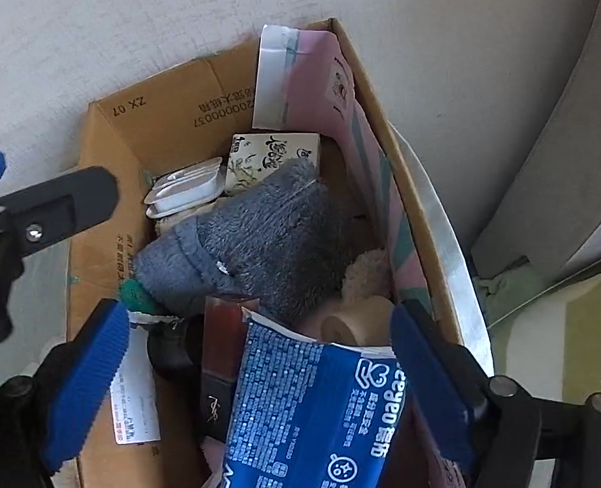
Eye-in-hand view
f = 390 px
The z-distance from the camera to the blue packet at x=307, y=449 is 12.0 cm.
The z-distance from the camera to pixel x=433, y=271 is 13.5 cm.
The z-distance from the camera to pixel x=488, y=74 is 24.9 cm.
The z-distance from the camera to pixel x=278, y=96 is 22.8 cm.
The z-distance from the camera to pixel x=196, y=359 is 18.1 cm.
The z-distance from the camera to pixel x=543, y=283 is 33.6 cm.
